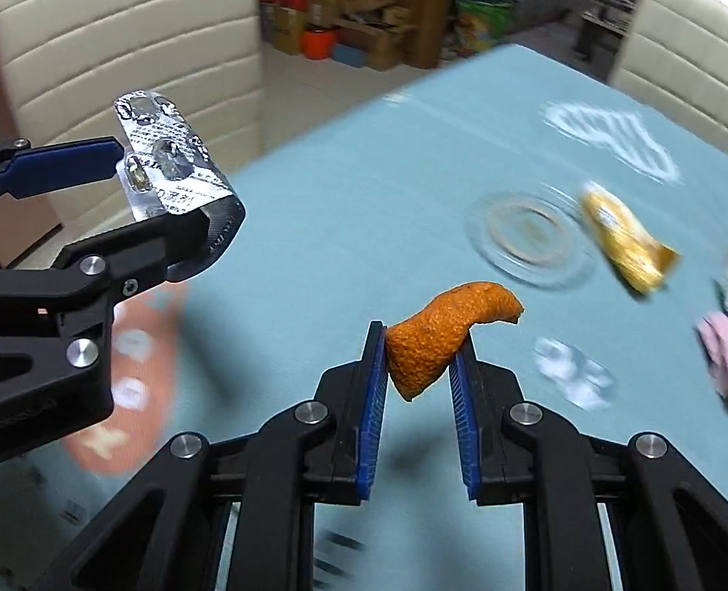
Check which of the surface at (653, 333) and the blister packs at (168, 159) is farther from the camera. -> surface at (653, 333)
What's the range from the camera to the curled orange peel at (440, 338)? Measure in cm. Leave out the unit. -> 10.2
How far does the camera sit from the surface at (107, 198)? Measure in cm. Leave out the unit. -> 51.7
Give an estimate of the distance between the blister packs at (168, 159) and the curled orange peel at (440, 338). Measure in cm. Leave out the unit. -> 9.7
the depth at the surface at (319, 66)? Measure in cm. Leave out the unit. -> 200.2
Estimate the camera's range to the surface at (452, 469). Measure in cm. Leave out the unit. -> 16.8
